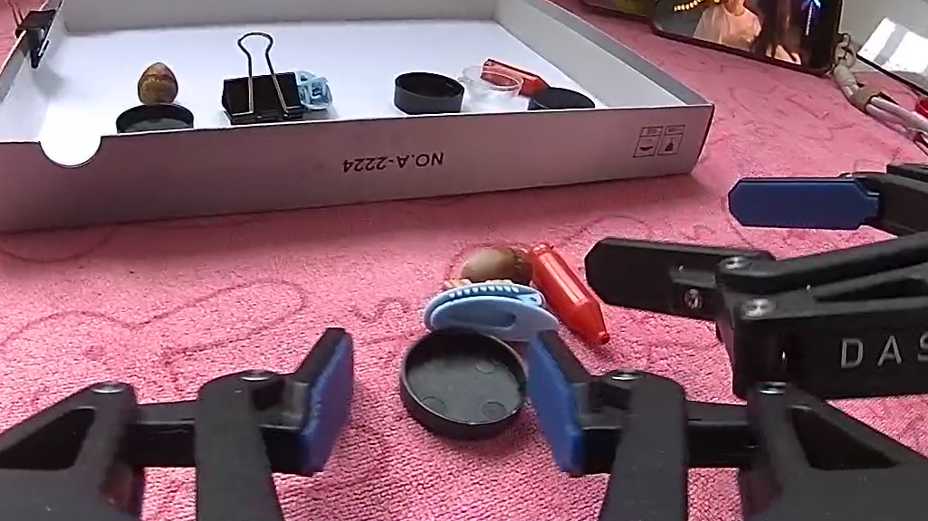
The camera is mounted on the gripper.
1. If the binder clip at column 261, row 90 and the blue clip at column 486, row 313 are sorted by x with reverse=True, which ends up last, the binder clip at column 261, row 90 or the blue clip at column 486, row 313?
the binder clip
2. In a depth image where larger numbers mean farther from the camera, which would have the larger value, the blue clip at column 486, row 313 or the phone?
the phone
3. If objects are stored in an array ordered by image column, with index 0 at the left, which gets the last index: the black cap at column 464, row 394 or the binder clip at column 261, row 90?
the black cap
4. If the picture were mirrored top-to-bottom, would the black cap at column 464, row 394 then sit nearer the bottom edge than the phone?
no
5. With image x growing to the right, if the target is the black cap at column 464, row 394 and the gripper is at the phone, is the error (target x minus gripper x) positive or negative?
negative
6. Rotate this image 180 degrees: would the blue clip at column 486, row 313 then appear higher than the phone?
yes
